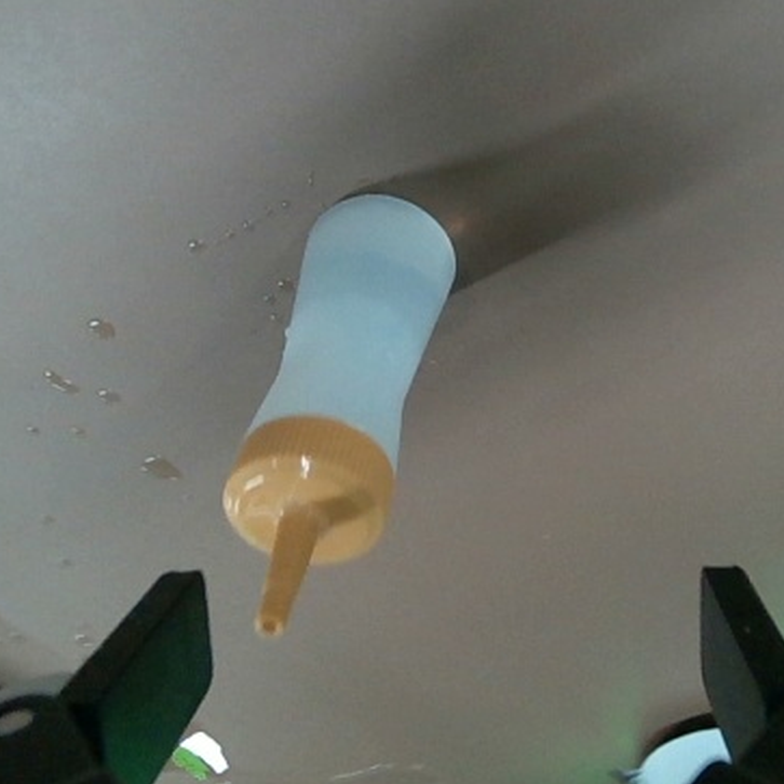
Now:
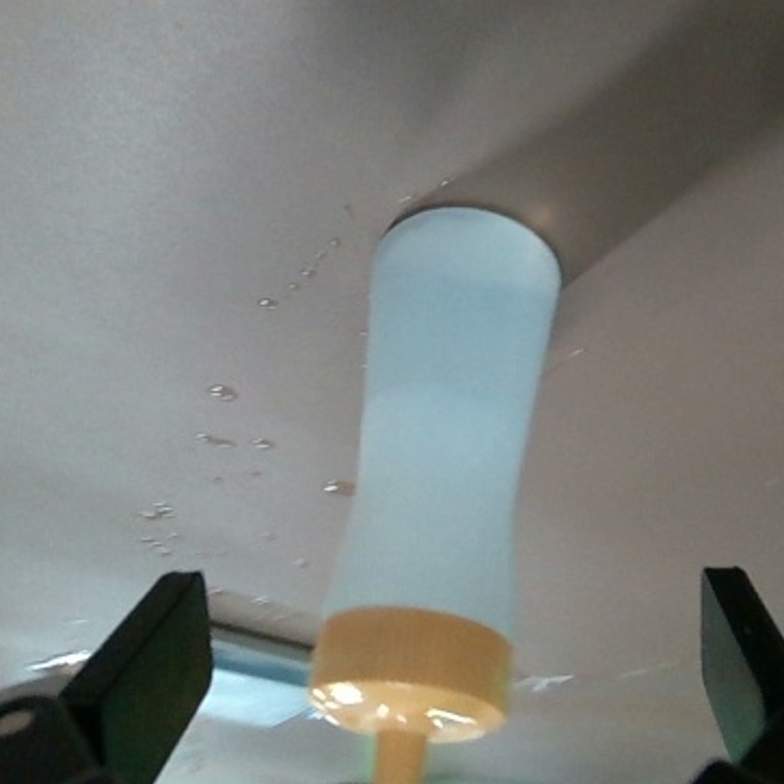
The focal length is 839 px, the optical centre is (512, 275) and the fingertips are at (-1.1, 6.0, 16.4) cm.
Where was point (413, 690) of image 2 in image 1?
[330, 469]
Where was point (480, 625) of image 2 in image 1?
[381, 451]
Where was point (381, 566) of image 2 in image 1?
[311, 392]
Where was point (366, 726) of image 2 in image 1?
[274, 509]
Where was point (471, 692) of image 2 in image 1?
[374, 488]
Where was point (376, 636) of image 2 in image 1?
[304, 432]
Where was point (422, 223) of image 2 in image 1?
[368, 202]
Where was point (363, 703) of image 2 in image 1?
[279, 485]
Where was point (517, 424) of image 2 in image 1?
[416, 352]
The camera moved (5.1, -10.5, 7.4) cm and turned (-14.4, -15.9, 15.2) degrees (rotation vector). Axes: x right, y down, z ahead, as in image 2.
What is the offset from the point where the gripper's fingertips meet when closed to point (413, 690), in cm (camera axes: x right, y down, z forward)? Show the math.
In image 1: (330, 469)
Lens distortion: small
Without the rotation = (330, 469) rotated by (14.4, 15.9, -15.2) degrees = (593, 263)
Shift in y = 263 − 690 = -427 px
Pixels from centre = 263 − 275 = -12 px
Depth = (focal length × move down − pixels from centre × move ahead) ÷ shift = (839 × (-10.5) − (-12) × 7.4) ÷ (-427) = (-8809.5 − (-88.8)) ÷ (-427) = -8720.7 ÷ (-427) = 20.4 cm
Right of the camera = (x − centre x) × depth ÷ focal length = (413 − 512) × 20.4 ÷ 839 = -2.4 cm
Down from the camera = (y − centre y) × depth ÷ focal length = (690 − 275) × 20.4 ÷ 839 = 10.1 cm
Offset = (right, down, depth) − fingertips = (-2.4, 10.1, 20.4) − (-1.1, 6.0, 16.4) = (-1.3, 4.1, 4.0) cm
Would the fingertips close on that exact spot? no
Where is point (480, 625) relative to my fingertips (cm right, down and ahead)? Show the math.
In image 1: (381, 451)
Lens distortion: small
Without the rotation = (381, 451) rotated by (14.4, 15.9, -15.2) degrees = (636, 235)
Shift in y = 235 − 625 = -390 px
Pixels from centre = 235 − 275 = -40 px
Depth = (focal length × move down − pixels from centre × move ahead) ÷ shift = (839 × (-10.5) − (-40) × 7.4) ÷ (-390) = (-8809.5 − (-296)) ÷ (-390) = -8513.5 ÷ (-390) = 21.8 cm
Right of the camera = (x − centre x) × depth ÷ focal length = (480 − 512) × 21.8 ÷ 839 = -0.8 cm
Down from the camera = (y − centre y) × depth ÷ focal length = (625 − 275) × 21.8 ÷ 839 = 9.1 cm
Offset = (right, down, depth) − fingertips = (-0.8, 9.1, 21.8) − (-1.1, 6.0, 16.4) = (0.3, 3.1, 5.4) cm
Would the fingertips close on that exact spot? no
